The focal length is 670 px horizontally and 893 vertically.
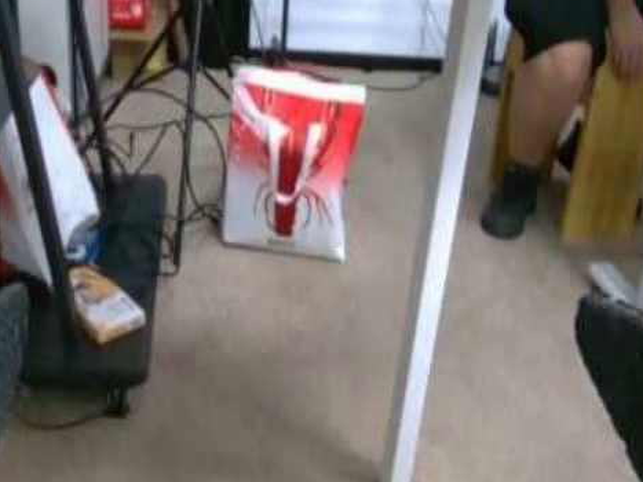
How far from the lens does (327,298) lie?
4.669 ft

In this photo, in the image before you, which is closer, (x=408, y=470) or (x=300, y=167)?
(x=408, y=470)

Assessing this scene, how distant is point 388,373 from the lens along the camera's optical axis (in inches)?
48.68

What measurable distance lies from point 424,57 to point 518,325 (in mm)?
1717

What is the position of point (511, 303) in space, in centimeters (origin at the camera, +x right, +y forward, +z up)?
(40.7, 148.9, -10.4)

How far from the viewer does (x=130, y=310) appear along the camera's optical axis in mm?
1116

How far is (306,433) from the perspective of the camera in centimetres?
108.5

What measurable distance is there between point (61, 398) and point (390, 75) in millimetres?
2112

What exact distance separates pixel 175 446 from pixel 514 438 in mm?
559

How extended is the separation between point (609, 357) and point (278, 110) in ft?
4.528

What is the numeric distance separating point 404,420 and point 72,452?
0.500 m

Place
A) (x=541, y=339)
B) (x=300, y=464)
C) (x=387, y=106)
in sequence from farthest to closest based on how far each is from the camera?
(x=387, y=106)
(x=541, y=339)
(x=300, y=464)

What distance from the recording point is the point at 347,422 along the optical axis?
1121mm

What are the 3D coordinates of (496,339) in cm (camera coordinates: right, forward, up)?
(34.6, 137.2, -15.0)

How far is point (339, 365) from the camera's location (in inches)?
49.01

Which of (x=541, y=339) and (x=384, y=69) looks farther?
(x=384, y=69)

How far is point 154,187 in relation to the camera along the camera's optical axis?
1534 mm

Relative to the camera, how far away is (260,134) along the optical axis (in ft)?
4.828

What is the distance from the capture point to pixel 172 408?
3.573 feet

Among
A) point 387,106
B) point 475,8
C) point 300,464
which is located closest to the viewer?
point 475,8

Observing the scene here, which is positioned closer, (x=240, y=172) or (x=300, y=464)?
(x=300, y=464)

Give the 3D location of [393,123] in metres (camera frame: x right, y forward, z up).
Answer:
(0.245, 2.381, 0.304)

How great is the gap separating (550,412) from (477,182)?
927 mm
